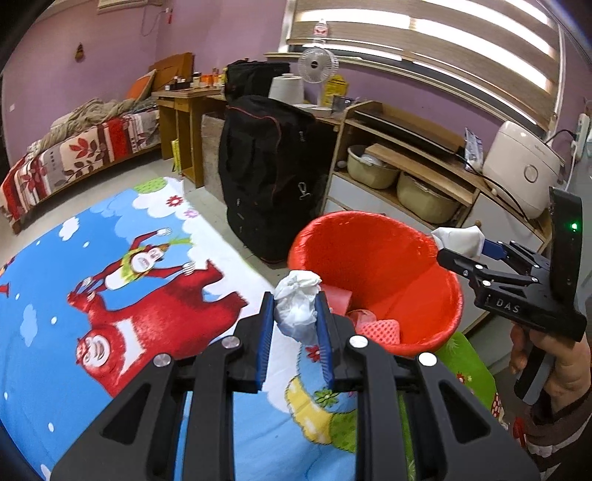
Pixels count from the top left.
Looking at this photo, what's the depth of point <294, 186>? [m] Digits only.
0.833
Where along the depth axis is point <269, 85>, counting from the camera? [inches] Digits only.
33.4
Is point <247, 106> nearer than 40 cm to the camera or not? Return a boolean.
False
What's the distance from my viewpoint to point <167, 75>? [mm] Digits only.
1695
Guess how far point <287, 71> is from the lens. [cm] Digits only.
85.0
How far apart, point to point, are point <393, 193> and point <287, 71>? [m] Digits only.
0.746
